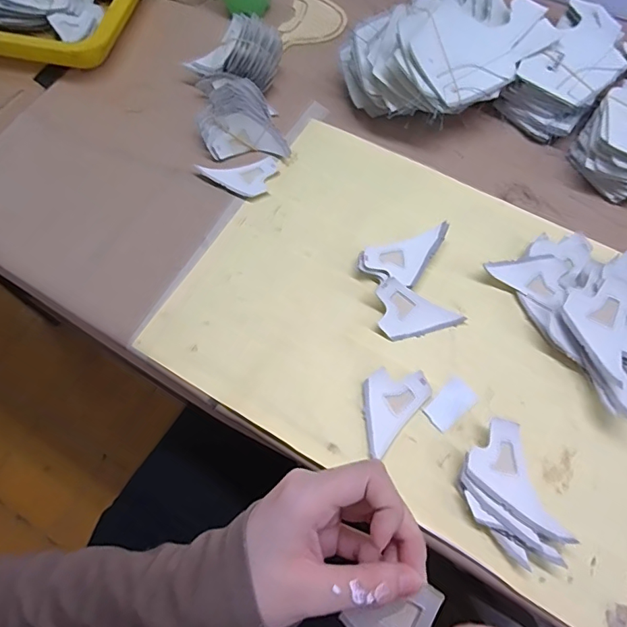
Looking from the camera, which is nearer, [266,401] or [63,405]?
[266,401]

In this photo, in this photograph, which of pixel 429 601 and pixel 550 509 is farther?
pixel 550 509

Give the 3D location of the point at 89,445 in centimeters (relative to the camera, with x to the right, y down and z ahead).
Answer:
(-51.3, 30.0, 105.5)

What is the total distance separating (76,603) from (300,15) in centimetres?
63.3

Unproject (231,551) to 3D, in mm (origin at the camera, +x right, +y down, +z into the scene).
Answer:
(-43, 123, 242)

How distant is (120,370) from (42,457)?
24.8 cm

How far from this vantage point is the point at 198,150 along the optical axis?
1.576ft

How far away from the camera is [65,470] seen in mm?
1035

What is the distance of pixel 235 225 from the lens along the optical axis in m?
0.457

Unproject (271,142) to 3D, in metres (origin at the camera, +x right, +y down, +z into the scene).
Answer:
(-0.045, -0.184, 0.488)

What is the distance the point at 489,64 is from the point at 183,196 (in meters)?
0.339

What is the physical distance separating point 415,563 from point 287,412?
178 millimetres

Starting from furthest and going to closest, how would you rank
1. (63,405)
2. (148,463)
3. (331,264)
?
(63,405)
(148,463)
(331,264)

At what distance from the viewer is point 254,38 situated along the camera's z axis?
1.564 feet

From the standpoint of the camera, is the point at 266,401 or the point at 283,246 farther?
the point at 283,246

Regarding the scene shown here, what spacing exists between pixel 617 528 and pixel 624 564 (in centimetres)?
2.4

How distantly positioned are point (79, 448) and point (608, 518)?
3.399 ft

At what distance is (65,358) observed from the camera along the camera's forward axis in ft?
3.655

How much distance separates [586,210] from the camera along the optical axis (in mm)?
469

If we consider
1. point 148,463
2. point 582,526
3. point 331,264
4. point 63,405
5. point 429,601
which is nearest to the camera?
point 429,601

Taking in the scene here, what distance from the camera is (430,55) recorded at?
0.432 meters

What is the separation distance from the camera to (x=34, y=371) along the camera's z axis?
110.4cm

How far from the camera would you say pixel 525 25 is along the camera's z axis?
1.585ft
